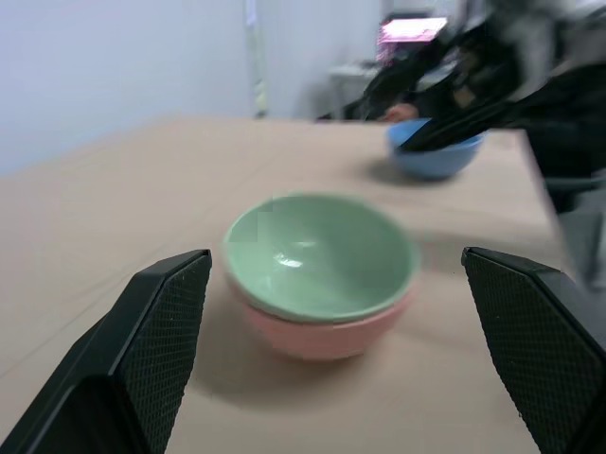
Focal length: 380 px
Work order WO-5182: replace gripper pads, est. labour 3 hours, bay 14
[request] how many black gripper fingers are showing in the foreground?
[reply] Two fingers.
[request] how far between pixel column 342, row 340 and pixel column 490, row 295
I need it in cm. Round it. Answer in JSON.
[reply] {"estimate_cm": 14}
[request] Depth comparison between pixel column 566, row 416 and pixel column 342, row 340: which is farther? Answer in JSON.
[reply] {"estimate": "pixel column 342, row 340"}
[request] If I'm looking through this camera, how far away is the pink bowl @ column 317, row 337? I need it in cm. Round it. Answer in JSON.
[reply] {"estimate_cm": 22}
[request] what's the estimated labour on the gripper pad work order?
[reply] The estimated labour is 3 hours.
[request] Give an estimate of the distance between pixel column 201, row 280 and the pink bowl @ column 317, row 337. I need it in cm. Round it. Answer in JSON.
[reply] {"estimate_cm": 13}
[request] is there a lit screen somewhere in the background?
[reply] Yes, a pinkish one.
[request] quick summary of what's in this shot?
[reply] A green bowl sits nested in a pink one on a light tabletop, with a blurry blue bowl and dark robotic-looking hardware further back.
